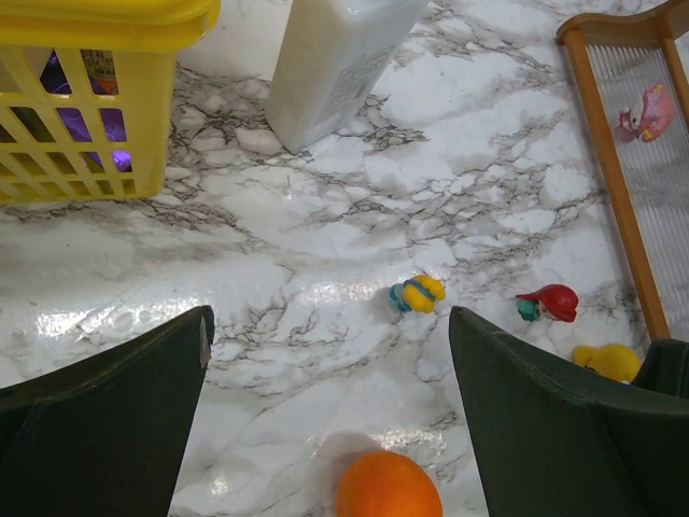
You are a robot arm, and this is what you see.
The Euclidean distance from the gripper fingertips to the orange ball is 18 cm.
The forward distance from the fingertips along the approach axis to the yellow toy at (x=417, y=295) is 11 cm.
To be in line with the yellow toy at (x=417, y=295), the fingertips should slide 6 cm right.
